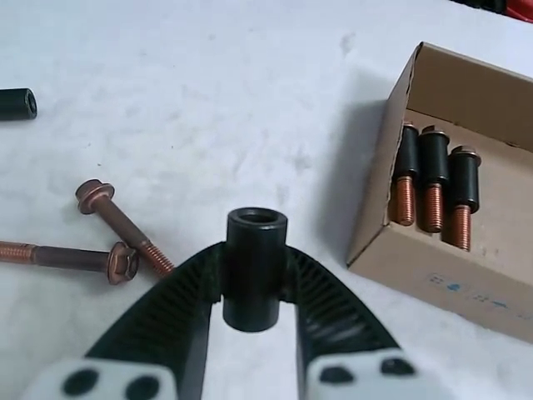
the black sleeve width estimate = 21 millimeters
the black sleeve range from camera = 116 millimeters
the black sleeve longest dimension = 42 millimeters
